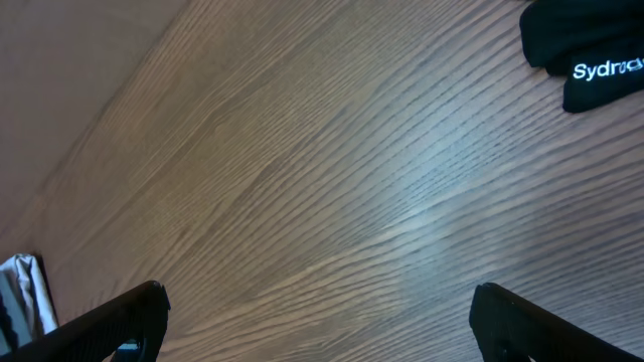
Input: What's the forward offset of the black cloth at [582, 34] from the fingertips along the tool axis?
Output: Roughly 15.5 cm ahead of the tips.
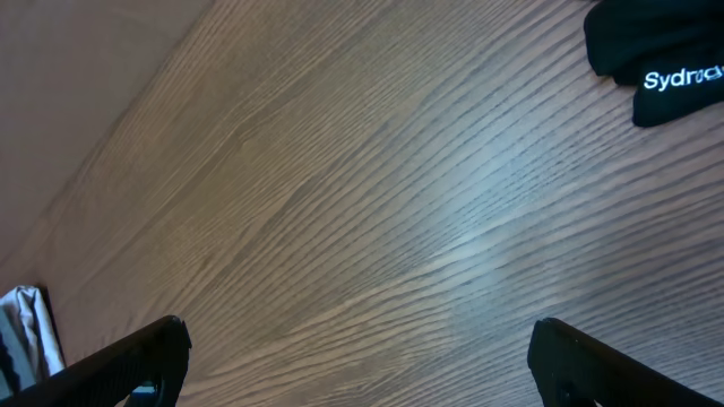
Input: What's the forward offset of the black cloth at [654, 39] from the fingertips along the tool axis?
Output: Roughly 15.5 cm ahead of the tips.
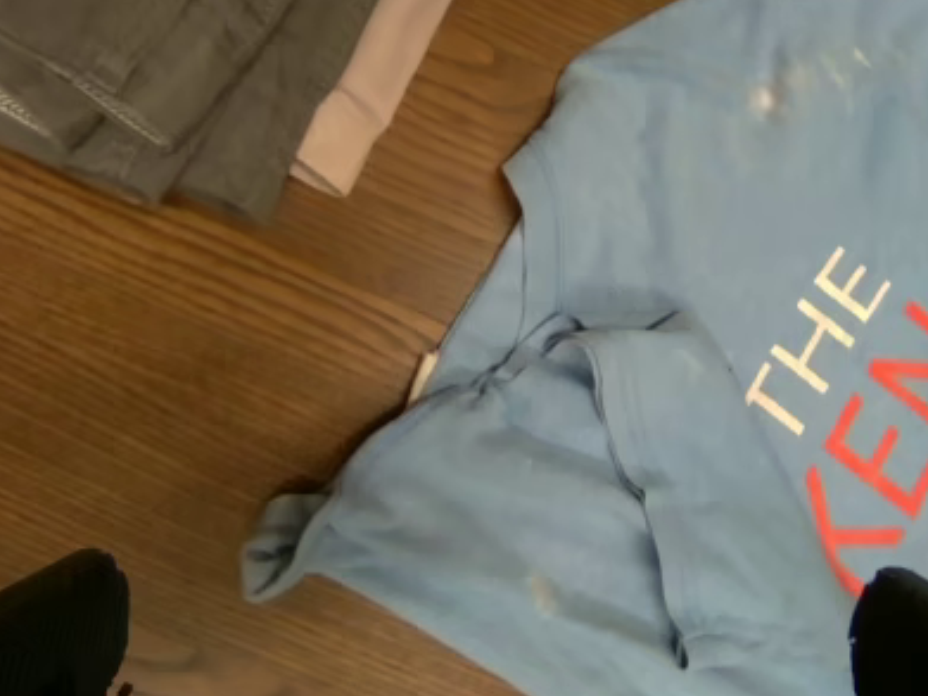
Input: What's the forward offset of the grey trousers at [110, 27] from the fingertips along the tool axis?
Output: Roughly 19.4 cm ahead of the tips.
